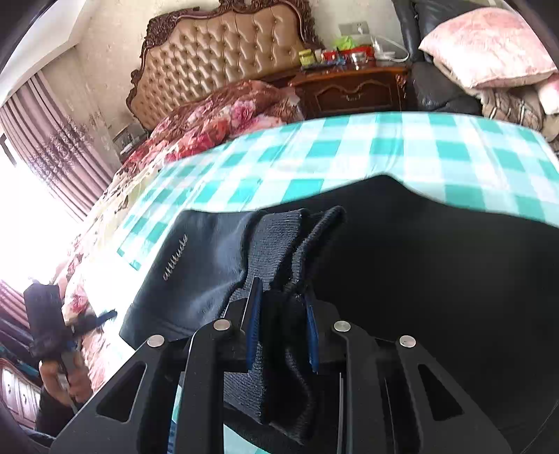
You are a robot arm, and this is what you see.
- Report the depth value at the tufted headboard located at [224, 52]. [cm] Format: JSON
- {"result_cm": 108.2}
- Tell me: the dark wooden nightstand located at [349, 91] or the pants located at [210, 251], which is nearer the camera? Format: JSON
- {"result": "pants"}
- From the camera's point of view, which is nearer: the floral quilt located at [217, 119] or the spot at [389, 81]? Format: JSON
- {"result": "spot at [389, 81]"}
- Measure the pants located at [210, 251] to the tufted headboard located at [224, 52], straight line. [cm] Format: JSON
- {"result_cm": 156.3}
